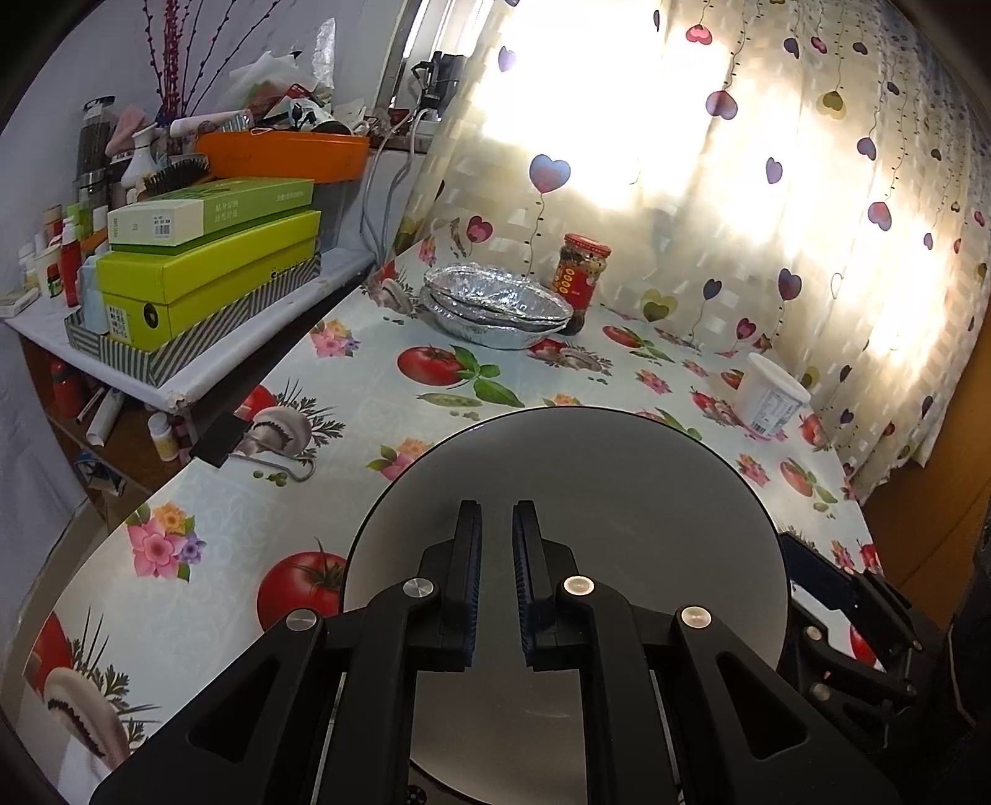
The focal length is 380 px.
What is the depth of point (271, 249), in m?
0.357
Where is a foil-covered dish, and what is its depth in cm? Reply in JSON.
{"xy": [483, 283], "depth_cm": 51.0}
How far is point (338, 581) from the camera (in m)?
0.184
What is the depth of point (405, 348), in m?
0.383
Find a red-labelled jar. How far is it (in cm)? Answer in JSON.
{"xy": [583, 256], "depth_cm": 45.5}
